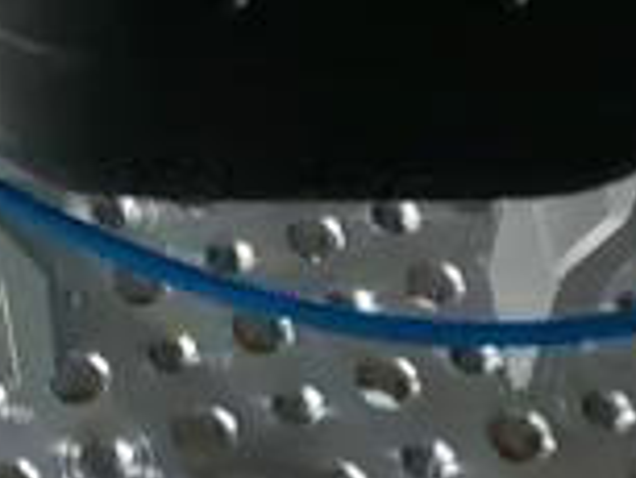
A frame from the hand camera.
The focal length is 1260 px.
Please determine how far apart the spot at <355, 218> and the spot at <130, 405> are. Measure in m. Just the number. Answer: 0.049
Need depth of the spot at <604, 409> from the camera. Measure in m. Just the number. Answer: 0.188
If I'm looking through this camera, how far away is the spot at <355, 218> in m? Just the number. Answer: 0.203
What distance separates the spot at <442, 450> from the camera in m? Just the number. Answer: 0.179
In this picture, how far from the camera is the spot at <513, 426> in m? Just the number. Answer: 0.185
Estimate how far from the lens the spot at <130, 405> is. Measure in m. Just the number. Answer: 0.177
Along the viewing direction, how far away is the spot at <451, 405> in m? Just the number. Answer: 0.184
What's the distance to the spot at <367, 475> from the camera position in m? Just the number. Answer: 0.175
